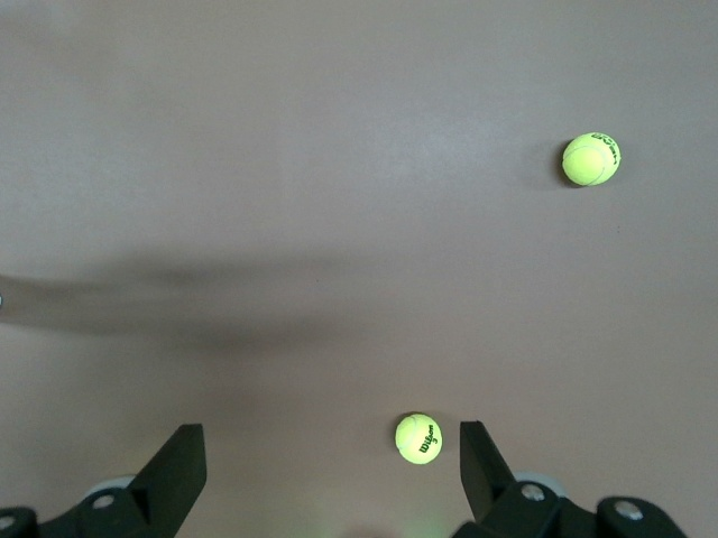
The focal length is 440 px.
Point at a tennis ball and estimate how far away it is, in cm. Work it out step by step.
Position in the image: (591, 157)
Opposite edges: (591, 133), (591, 185)
Apparent size = 185 - 133 = 52 px
Real size ≈ 6.5 cm
Depth = focal length × real size / apparent size = 440 × 6.5 / 52 = 55.0 cm
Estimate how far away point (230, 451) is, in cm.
68.7
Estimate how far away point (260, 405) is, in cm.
67.2
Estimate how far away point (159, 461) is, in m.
0.144
